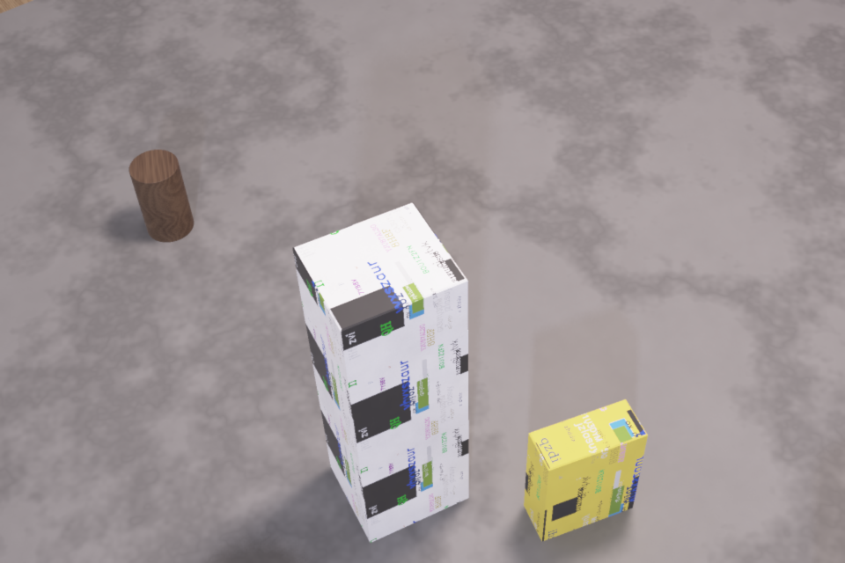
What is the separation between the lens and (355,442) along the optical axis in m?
0.66

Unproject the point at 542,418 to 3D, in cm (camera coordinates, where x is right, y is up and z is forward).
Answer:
(8.5, -9.7, 81.1)

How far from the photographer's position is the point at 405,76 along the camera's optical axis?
1.06m

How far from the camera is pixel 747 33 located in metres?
1.09

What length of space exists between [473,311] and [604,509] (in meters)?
0.20

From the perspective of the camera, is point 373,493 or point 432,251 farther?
point 373,493

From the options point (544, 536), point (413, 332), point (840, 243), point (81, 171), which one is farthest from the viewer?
point (81, 171)

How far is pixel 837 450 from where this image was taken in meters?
0.79

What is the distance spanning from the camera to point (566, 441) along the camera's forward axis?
0.69 meters

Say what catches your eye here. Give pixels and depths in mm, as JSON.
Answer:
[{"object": "cylinder", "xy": [161, 195], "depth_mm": 896}]

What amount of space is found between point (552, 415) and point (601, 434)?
0.385 feet

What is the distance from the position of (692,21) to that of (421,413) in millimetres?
604

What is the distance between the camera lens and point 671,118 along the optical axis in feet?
3.33

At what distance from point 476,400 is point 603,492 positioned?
0.429 feet

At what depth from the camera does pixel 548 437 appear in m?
0.70

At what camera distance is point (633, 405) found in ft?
2.68

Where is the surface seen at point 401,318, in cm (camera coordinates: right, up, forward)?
(-1.1, -2.0, 59.9)
